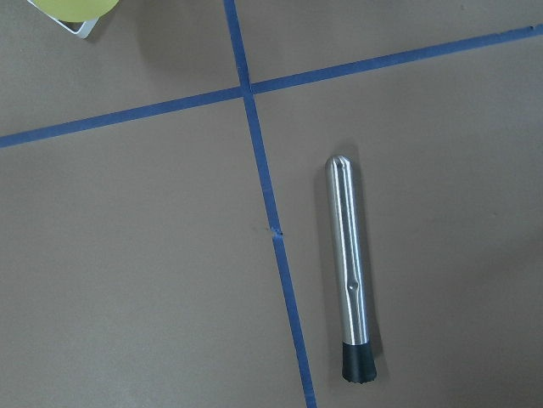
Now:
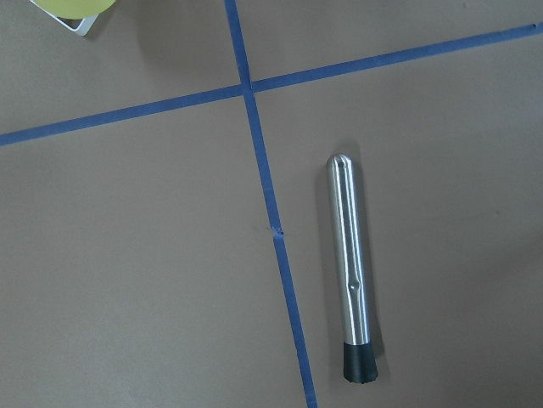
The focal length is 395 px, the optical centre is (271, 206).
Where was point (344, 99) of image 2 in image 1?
[342, 101]
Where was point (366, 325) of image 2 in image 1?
[364, 325]
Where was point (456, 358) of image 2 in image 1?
[455, 358]
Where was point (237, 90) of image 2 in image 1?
[236, 92]
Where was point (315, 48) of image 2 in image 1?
[314, 50]
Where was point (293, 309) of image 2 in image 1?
[292, 310]
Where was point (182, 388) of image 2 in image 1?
[182, 388]
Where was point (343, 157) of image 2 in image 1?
[341, 158]
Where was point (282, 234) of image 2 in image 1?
[281, 234]
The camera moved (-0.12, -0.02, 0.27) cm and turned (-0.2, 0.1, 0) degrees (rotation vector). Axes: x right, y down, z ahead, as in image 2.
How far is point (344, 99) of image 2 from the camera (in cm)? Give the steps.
Match in image 1: (342, 101)
Lens distortion: small
With the camera's turn undone = (342, 101) rotated by (0.2, -0.1, 0) degrees = (341, 100)
Disparity in x = 341 − 344 = -3 px, too small to triangulate
Depth by eye ≈ 36.0 cm
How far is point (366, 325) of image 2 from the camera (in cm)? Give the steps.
Match in image 1: (364, 325)
Lens distortion: small
With the camera's turn undone = (364, 325) rotated by (0.2, -0.1, 0) degrees = (363, 323)
Disparity in x = 363 − 366 = -3 px, too small to triangulate
Depth by eye ≈ 37.1 cm
